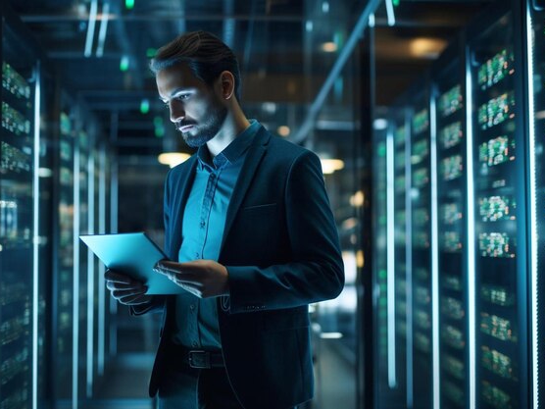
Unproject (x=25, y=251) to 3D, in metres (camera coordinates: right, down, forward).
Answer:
(-1.20, 0.23, 3.25)

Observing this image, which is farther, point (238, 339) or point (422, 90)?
point (422, 90)

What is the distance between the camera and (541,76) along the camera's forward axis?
2.23 metres

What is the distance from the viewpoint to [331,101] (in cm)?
583

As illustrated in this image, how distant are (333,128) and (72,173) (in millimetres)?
2485

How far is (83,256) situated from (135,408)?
140 centimetres

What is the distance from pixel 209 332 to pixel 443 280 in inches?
99.6

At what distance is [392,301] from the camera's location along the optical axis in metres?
5.36

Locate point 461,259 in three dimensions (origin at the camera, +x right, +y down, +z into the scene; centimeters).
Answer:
(96, 28, 336)

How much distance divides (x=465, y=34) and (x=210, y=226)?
2.16 m

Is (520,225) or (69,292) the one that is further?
(69,292)

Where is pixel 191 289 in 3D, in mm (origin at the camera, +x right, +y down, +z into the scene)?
(-164, 173, 1354)

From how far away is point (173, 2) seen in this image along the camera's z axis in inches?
165

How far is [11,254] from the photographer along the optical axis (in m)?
2.98

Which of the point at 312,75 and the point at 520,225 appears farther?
the point at 312,75

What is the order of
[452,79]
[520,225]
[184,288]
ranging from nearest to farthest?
1. [184,288]
2. [520,225]
3. [452,79]

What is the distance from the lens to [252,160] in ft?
5.12

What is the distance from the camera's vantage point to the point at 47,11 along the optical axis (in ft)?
13.4

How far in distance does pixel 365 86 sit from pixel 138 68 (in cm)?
242

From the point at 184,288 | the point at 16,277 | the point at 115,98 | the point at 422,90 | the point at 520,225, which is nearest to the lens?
the point at 184,288

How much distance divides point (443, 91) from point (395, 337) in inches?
91.7

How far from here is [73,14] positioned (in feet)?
14.3

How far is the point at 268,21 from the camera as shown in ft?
15.3
